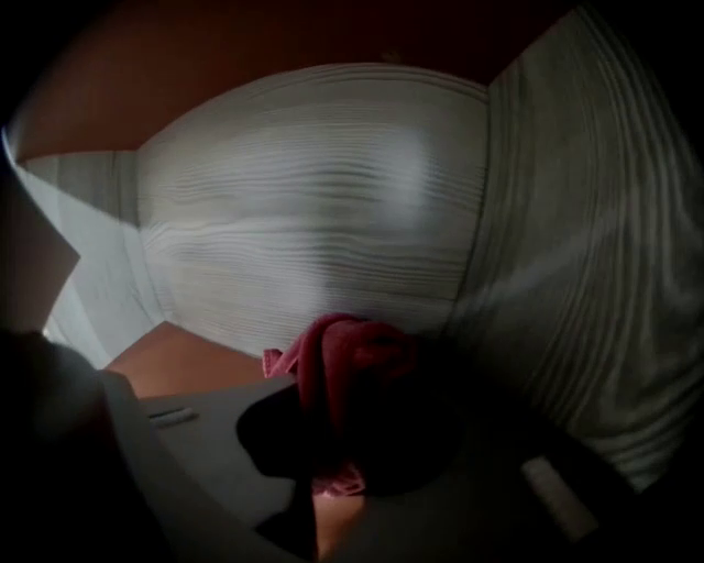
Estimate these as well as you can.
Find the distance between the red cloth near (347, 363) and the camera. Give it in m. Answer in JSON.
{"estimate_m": 0.070}
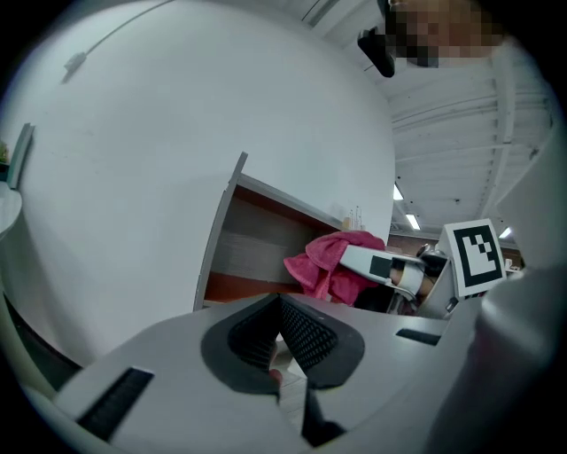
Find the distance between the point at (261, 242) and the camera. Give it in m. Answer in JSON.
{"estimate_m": 0.370}
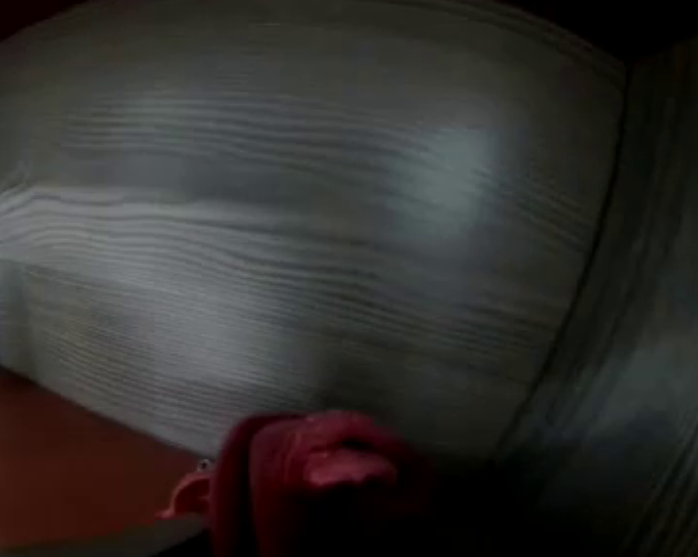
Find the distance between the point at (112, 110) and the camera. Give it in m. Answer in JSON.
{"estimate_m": 0.092}
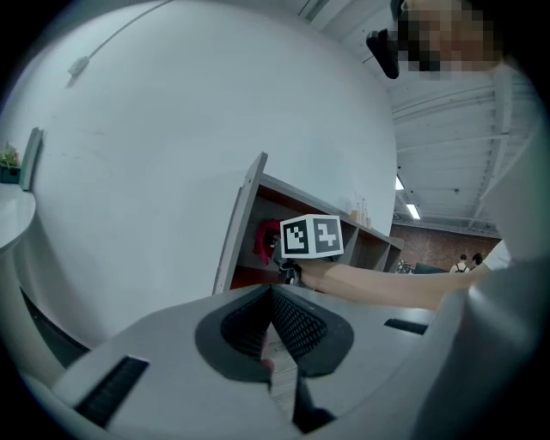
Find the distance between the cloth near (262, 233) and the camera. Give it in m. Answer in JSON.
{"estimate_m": 0.323}
